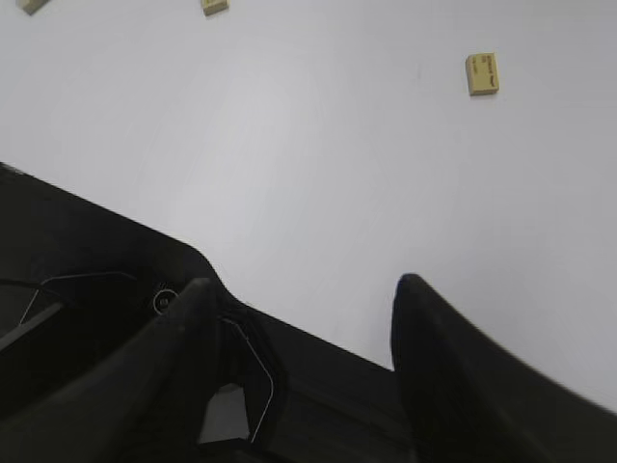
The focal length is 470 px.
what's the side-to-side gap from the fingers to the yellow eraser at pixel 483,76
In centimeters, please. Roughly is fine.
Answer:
Right by 15 centimeters.
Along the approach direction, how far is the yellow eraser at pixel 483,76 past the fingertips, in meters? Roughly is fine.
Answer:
0.29 meters.
